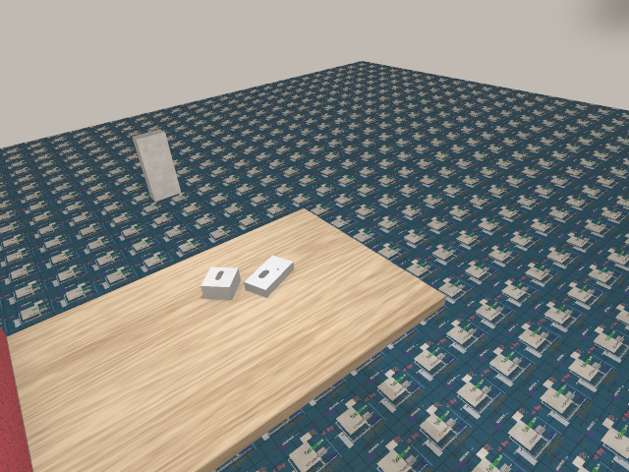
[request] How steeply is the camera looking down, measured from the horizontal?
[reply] around 34 degrees
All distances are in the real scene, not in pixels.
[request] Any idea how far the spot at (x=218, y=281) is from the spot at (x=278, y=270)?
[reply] around 13.4 cm
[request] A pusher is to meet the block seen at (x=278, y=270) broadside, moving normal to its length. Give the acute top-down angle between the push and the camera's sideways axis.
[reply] around 32 degrees
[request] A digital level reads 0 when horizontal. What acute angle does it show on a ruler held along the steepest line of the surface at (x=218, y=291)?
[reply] around 88 degrees
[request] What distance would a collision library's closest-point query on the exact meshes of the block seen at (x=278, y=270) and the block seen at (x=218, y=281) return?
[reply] around 2.0 cm
